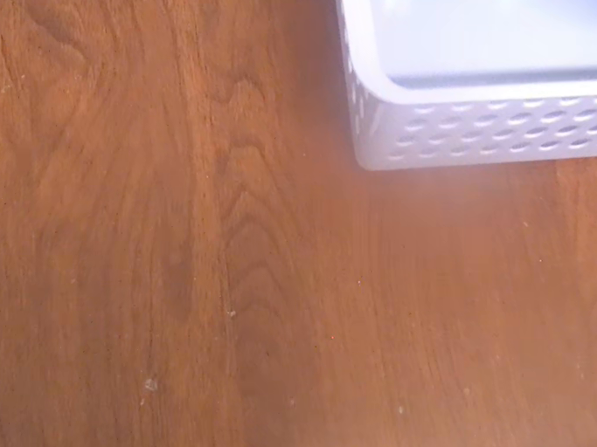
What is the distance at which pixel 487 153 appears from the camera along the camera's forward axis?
27.3 cm

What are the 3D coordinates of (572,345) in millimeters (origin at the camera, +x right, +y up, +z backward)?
(129, -54, -271)

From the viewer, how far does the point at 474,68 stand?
0.307 m

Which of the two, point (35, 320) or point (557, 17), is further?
point (557, 17)

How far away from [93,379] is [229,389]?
2.29 inches

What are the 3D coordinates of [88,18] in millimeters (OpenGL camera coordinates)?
(-104, 94, -301)

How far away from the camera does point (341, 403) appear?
256mm

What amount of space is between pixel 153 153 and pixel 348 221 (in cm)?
9.7

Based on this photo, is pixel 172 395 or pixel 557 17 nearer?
pixel 172 395

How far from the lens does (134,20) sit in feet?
0.992

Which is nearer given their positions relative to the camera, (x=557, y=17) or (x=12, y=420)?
(x=12, y=420)

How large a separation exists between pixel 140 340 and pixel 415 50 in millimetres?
192

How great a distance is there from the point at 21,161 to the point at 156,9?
97 millimetres

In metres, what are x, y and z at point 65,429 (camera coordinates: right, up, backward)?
(-0.098, -0.082, -0.246)

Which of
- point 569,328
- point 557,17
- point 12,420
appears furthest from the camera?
point 557,17

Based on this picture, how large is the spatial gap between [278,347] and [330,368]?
0.025 meters

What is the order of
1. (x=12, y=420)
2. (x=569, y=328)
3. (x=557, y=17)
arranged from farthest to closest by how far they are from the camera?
(x=557, y=17), (x=569, y=328), (x=12, y=420)

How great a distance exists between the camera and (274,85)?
0.297 m

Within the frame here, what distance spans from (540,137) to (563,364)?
0.325 feet

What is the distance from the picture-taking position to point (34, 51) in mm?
294

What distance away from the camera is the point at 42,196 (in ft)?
0.898

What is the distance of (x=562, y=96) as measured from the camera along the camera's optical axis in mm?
219

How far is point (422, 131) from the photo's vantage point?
242 mm
